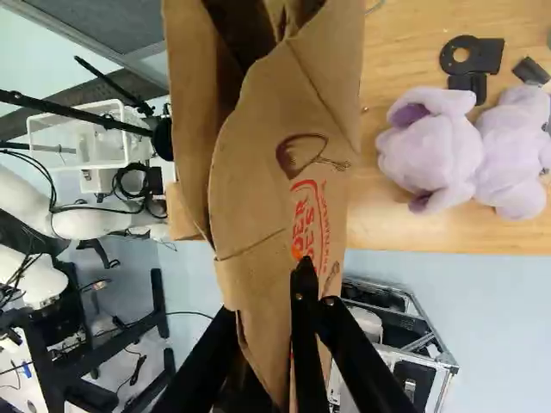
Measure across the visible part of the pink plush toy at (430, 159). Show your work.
Actual size: about 18.9 cm
Edge pixels: (421, 87), (437, 210)
Size in pixels = sqrt((437 - 421)^2 + (210 - 87)^2) = 124 px
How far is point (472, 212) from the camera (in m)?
0.428
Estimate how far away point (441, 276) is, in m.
1.091
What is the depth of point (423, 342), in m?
0.713
